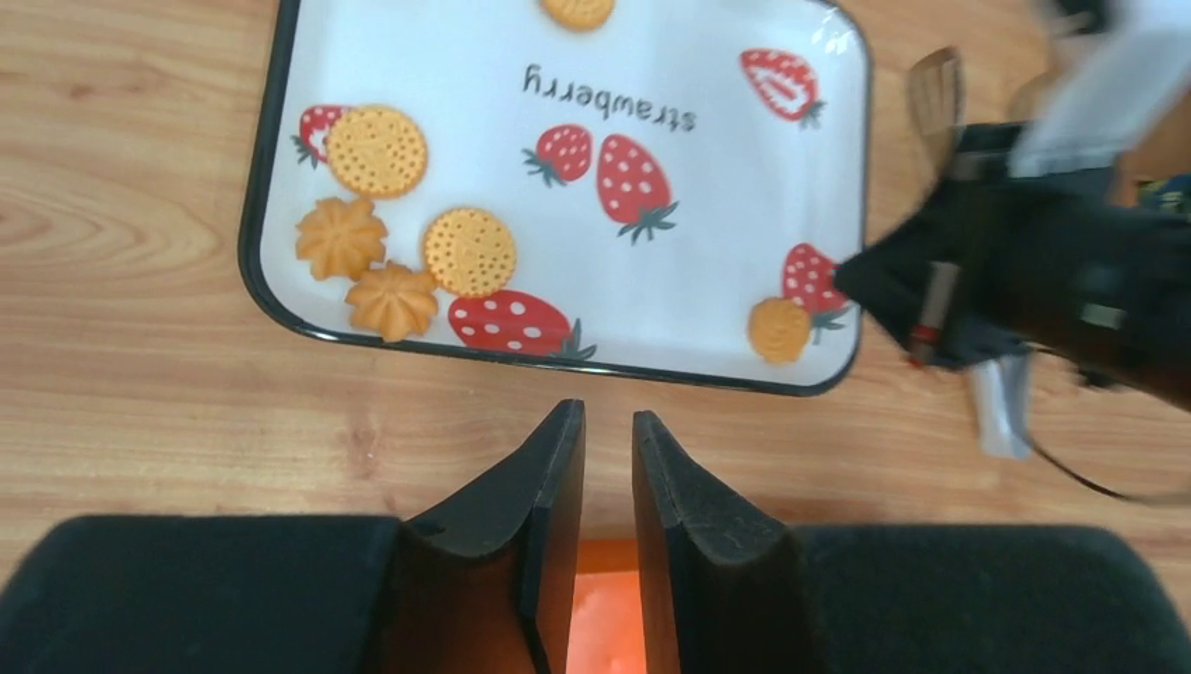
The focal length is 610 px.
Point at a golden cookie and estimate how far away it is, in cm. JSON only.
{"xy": [374, 136], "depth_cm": 31.0}
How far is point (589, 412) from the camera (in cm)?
34.4
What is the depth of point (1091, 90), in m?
0.204
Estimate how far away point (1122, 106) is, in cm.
21.0
